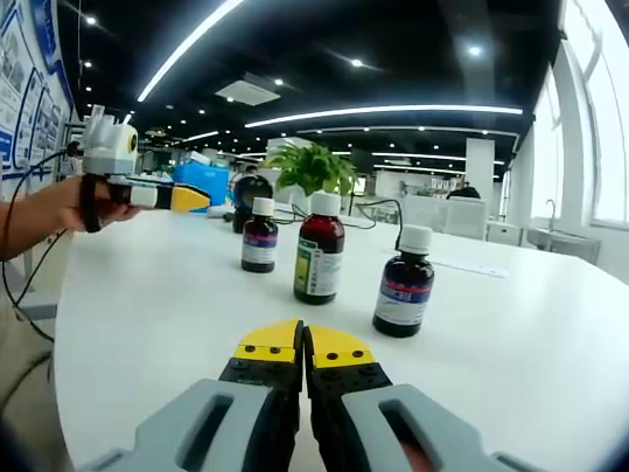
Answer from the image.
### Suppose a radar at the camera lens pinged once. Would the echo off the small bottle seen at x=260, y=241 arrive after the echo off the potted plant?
no

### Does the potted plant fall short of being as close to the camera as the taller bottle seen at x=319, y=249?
yes

